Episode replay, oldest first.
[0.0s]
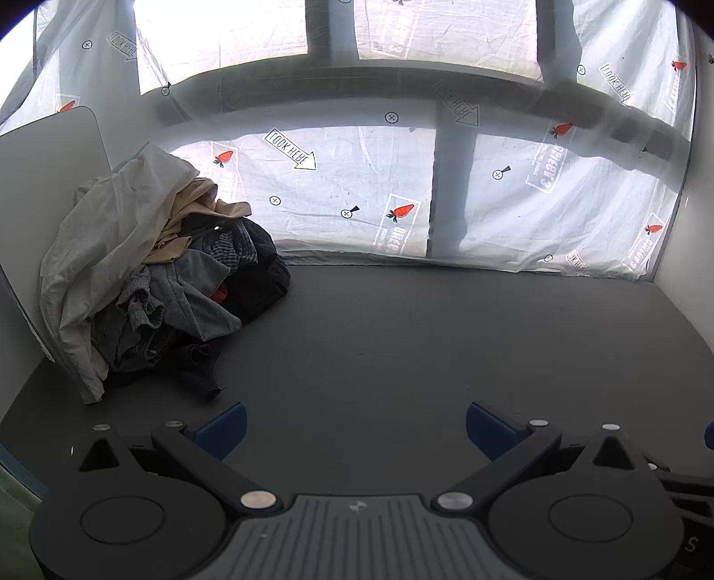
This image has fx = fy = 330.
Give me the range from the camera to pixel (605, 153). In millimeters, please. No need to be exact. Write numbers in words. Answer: Five hundred seventy-one millimetres
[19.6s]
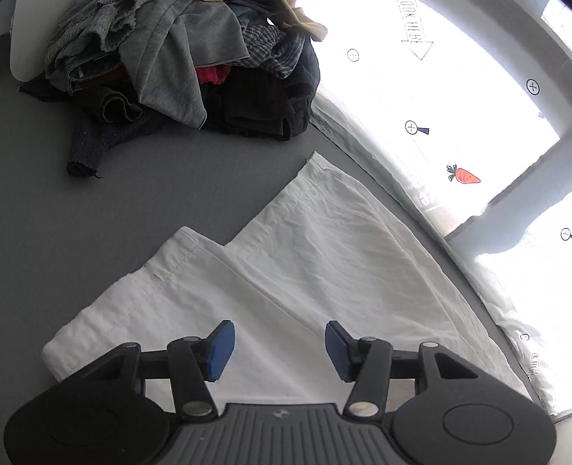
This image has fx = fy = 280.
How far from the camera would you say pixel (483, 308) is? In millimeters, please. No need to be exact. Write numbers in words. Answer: Five hundred millimetres
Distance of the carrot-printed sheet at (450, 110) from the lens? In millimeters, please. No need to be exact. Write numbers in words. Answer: Four hundred twenty-one millimetres
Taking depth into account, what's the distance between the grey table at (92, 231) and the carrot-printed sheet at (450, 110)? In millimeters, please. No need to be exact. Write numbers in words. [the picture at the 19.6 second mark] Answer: Five hundred eighty-four millimetres
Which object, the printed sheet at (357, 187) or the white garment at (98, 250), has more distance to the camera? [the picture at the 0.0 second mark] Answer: The printed sheet
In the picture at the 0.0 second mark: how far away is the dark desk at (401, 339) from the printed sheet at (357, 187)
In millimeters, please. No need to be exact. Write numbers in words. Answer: Three hundred eighty-nine millimetres
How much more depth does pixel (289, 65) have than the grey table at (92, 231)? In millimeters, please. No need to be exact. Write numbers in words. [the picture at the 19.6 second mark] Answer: One hundred sixty-one millimetres
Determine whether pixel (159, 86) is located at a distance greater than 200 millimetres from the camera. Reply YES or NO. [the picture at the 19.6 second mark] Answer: YES
